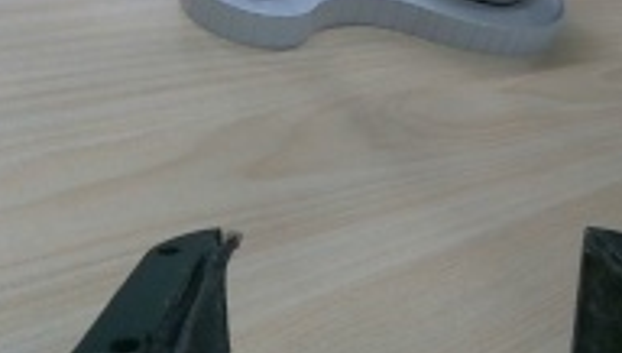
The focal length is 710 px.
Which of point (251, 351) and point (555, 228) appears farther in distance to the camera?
point (555, 228)

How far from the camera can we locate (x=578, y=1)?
47.9cm

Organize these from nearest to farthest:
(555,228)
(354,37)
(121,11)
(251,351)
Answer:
1. (251,351)
2. (555,228)
3. (121,11)
4. (354,37)

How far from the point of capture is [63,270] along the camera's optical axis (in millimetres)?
185

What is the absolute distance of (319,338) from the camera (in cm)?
19.1

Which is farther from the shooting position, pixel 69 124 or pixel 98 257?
pixel 69 124

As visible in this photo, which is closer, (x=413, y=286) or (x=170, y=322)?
(x=170, y=322)

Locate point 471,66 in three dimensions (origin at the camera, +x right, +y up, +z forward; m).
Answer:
(0.080, 0.054, 0.352)

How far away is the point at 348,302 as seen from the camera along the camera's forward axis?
20.4 cm

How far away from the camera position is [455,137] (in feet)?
0.96

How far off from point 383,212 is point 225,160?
5.7 centimetres

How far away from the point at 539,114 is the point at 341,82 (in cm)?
10.1

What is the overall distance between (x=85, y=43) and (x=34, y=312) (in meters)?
0.13

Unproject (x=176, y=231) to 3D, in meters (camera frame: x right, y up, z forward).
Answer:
(-0.039, -0.016, 0.207)

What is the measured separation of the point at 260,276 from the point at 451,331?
59 millimetres

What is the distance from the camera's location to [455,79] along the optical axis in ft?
1.10

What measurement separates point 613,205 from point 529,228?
0.183 feet

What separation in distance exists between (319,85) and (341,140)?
36 mm

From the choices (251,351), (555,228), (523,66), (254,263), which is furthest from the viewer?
(523,66)

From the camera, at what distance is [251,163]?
24.3 centimetres

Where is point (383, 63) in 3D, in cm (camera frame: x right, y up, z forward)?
(3.4, 5.1, 32.6)

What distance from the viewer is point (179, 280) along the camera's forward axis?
8.5cm

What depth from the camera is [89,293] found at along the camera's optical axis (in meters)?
0.18
